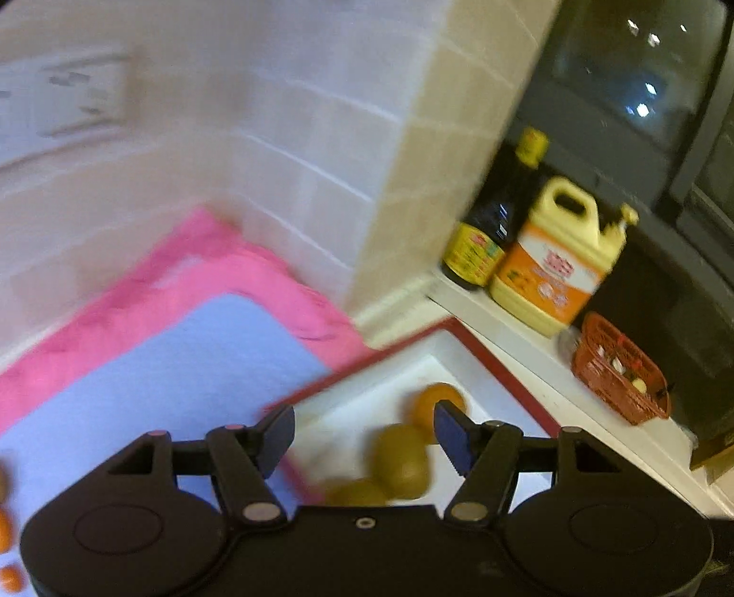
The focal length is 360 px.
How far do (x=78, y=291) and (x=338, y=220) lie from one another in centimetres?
28.4

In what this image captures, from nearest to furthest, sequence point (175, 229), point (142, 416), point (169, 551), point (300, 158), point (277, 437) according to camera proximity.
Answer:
point (169, 551)
point (277, 437)
point (142, 416)
point (300, 158)
point (175, 229)

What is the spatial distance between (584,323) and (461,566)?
54.4cm

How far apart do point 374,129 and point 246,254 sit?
0.682 feet

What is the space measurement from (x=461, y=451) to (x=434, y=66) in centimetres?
26.3

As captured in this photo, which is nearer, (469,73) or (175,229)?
(469,73)

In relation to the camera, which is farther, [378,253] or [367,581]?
[378,253]

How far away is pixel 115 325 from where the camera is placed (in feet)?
0.975

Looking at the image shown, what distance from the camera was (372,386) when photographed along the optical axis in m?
0.348

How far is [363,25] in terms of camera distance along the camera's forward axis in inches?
9.12

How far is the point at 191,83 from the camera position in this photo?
0.874 feet

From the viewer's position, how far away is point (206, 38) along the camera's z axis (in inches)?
9.60

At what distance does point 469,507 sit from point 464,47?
318 mm

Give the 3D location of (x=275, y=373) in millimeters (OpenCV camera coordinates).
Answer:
(-91, 73, 338)

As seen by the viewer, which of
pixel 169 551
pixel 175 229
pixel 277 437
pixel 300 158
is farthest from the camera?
pixel 175 229

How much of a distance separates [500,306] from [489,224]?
0.138 metres

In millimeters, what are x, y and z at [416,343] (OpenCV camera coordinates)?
(49, 45, 351)

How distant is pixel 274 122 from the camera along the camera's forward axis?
0.325 meters

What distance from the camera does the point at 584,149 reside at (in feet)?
1.364

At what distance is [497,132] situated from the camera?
0.421 metres

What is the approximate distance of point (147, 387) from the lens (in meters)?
0.282

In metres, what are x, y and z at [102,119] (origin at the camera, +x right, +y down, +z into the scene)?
(-0.224, -0.158, 0.212)

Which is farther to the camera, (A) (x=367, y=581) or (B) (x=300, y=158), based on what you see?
(B) (x=300, y=158)
